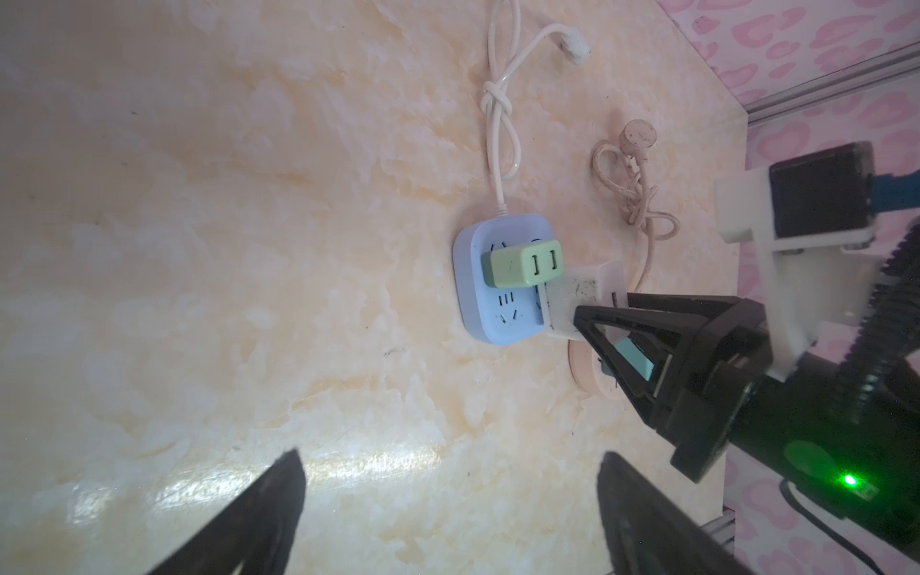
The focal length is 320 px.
Input: Could you tell me how far to the left or right the green adapter is from the fingers in inches?
Output: It comes to 2.2 inches to the right.
Input: What distance along the pointing axis separates the jaws from the green adapter in inches?
Output: 5.4 inches more.
